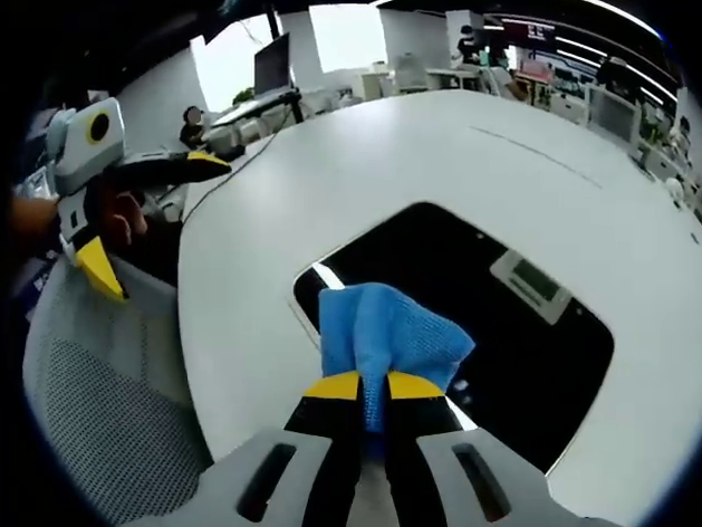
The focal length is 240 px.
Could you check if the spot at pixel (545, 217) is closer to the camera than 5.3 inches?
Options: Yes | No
No
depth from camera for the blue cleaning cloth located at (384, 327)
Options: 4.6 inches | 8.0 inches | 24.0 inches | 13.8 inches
4.6 inches
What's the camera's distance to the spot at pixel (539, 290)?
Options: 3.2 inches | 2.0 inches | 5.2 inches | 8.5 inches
5.2 inches
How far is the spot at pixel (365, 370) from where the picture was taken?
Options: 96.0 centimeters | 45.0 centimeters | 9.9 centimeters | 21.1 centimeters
9.9 centimeters
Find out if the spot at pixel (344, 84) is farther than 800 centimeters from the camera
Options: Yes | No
No
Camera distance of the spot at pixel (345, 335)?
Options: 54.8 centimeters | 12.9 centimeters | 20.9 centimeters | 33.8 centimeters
12.9 centimeters
